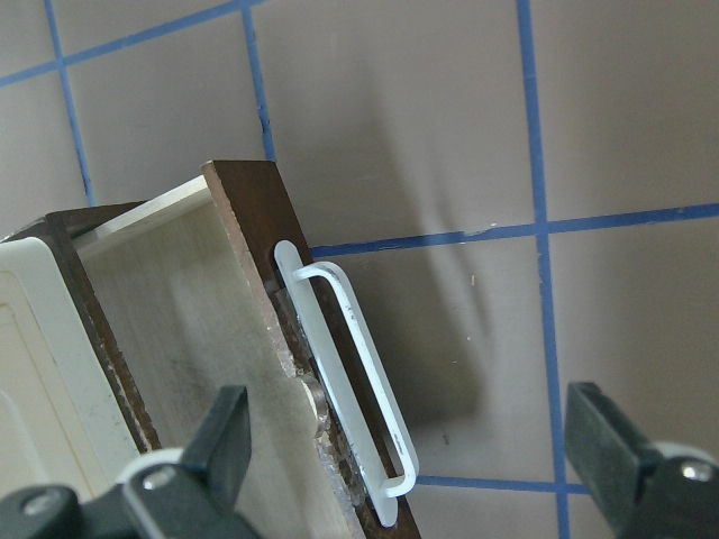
- measured depth of pixel (574, 206): 41.3 cm
- pixel (460, 206) observed depth: 44.3 cm
- pixel (526, 217)-pixel (10, 183) closer to camera: Pixel (526, 217)
- more distant of pixel (608, 148) / pixel (200, 84): Pixel (200, 84)
